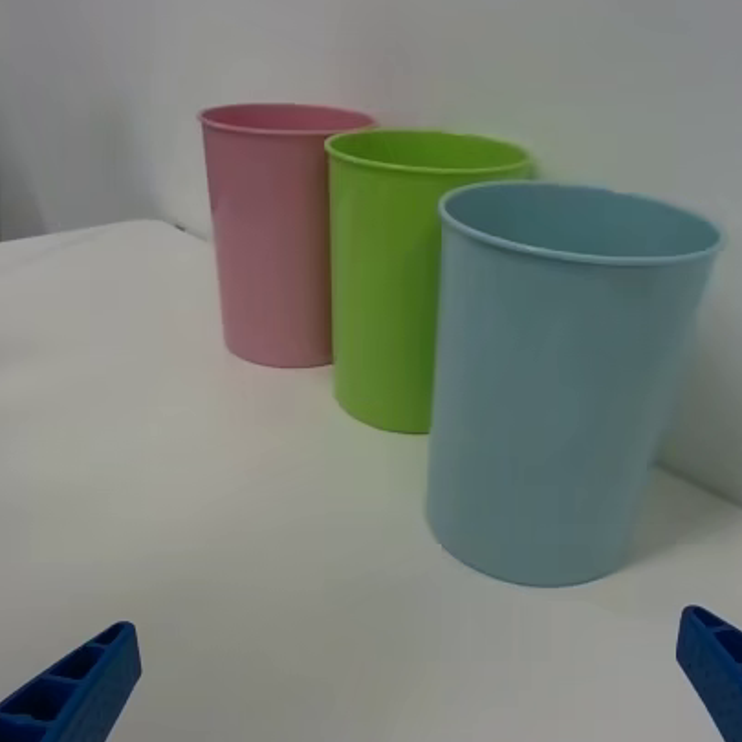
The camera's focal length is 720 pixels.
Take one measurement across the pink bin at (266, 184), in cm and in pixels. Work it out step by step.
Physical size ≈ 26.2 cm
Edges: (286, 105), (286, 365)
Apparent size = 365 - 105 = 260 px
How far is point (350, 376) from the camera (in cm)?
62.6
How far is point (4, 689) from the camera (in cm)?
37.9
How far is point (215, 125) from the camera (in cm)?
60.9
